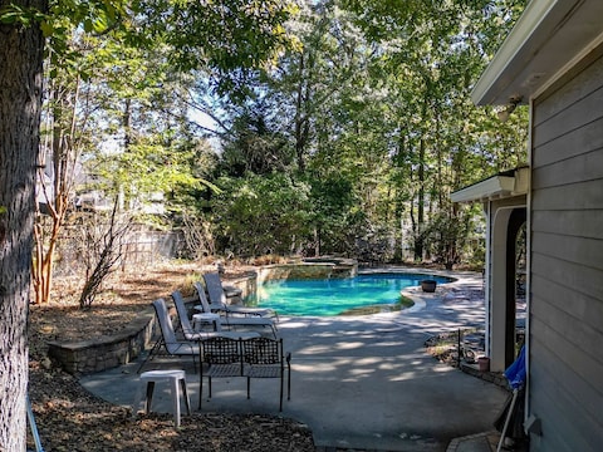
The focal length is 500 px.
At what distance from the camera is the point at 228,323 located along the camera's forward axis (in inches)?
318

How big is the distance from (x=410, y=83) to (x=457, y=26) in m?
6.13

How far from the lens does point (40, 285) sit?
8.55m

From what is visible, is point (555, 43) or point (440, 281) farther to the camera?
point (440, 281)

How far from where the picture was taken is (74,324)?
290 inches

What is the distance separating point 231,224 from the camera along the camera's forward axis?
58.8 ft

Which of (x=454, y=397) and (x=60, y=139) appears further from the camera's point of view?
(x=60, y=139)

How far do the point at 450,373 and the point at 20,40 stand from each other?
5718 mm

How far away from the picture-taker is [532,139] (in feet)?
13.6

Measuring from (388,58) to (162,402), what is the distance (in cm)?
611

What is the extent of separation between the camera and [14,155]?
274cm

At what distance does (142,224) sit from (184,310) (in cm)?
545

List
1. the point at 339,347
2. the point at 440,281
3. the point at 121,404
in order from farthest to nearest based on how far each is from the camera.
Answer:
the point at 440,281
the point at 339,347
the point at 121,404

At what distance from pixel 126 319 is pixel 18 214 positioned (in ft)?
17.7

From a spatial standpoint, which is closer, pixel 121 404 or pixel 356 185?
pixel 121 404

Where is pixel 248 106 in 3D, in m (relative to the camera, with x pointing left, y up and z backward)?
(2.21, 5.02, -21.17)

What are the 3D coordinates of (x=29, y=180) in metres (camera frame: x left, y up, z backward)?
(1.48, 0.25, -2.83)

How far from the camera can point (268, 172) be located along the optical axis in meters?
21.0

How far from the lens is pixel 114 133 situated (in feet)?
34.1

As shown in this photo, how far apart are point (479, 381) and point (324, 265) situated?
11515 mm

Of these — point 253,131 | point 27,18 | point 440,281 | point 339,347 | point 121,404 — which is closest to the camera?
point 27,18

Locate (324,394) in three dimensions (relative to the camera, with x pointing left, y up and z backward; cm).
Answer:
(-26, -188, -557)

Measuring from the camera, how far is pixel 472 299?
12.1 m
